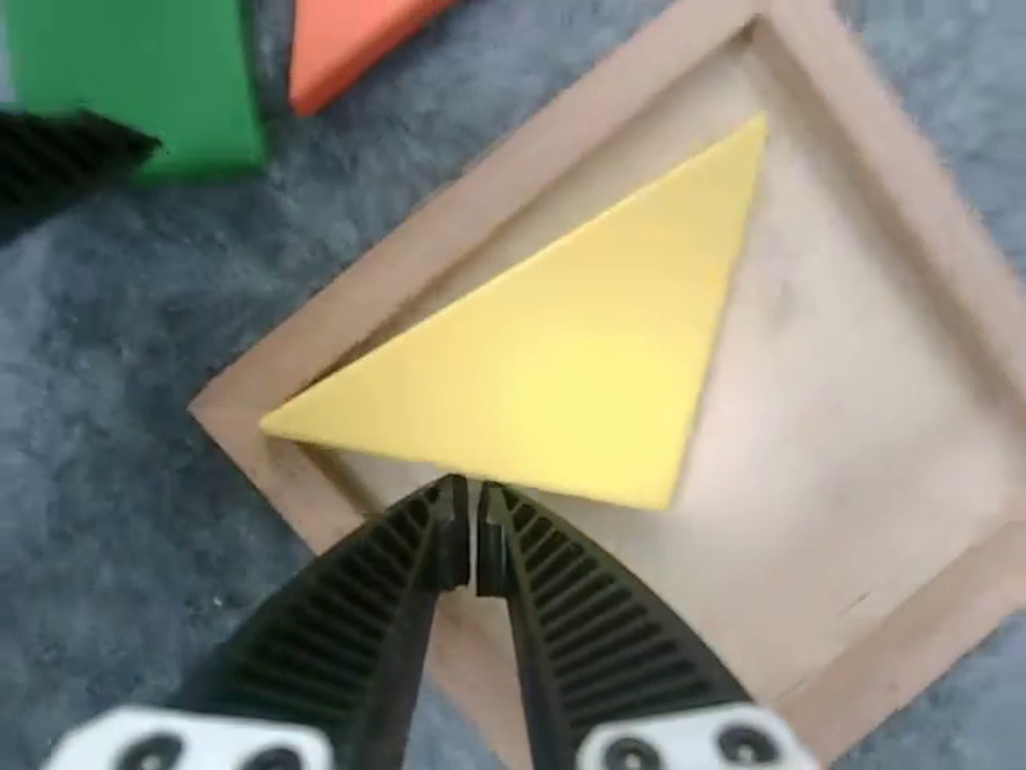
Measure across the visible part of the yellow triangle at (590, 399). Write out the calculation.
Real span ≈ 4.7 cm
Edges: (512, 270), (656, 508)
Span in pixels = √((656 − 512)² + (508 − 270)²) = 278 px
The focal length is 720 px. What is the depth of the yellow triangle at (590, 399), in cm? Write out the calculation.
Distance from the camera = focal length × real span / span in pixels = 720 × 4.7 / 278 = 12.2 cm
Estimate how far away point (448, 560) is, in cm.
11.0
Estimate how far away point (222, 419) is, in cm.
11.7
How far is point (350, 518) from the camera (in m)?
0.121
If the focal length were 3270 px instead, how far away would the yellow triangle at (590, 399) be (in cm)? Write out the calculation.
Distance from the camera = focal length × real span / span in pixels = 3270 × 4.7 / 278 = 55.3 cm
